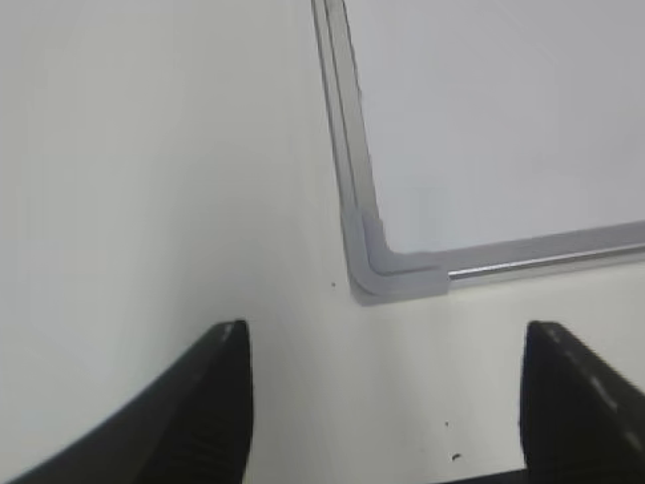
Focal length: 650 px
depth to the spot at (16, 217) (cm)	36.3
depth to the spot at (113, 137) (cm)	37.4
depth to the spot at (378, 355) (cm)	32.0
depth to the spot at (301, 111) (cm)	36.7
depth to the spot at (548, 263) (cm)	32.0
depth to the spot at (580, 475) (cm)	9.0
